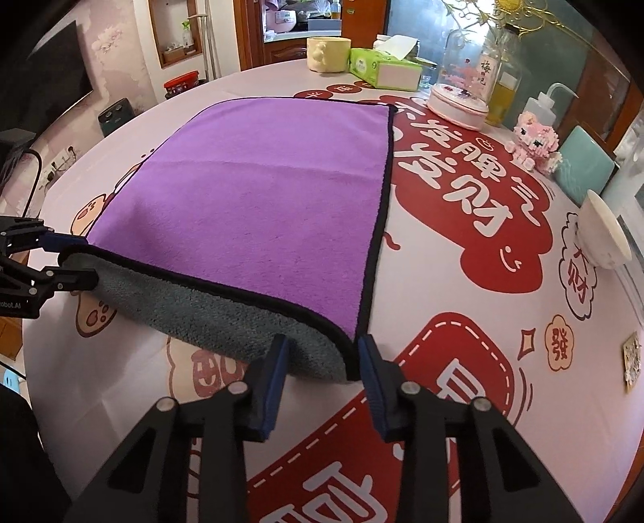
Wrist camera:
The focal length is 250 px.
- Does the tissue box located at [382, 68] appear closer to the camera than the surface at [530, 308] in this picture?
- No.
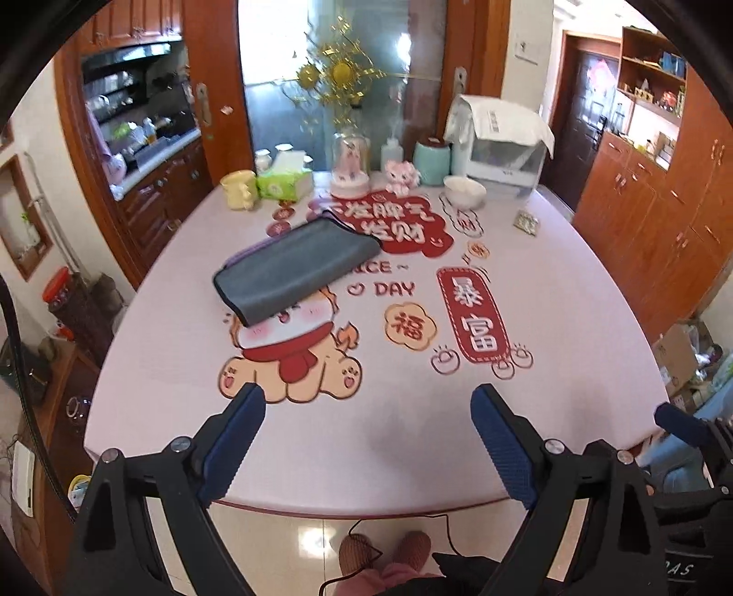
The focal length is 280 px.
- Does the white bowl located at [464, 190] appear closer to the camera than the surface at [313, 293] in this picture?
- No.
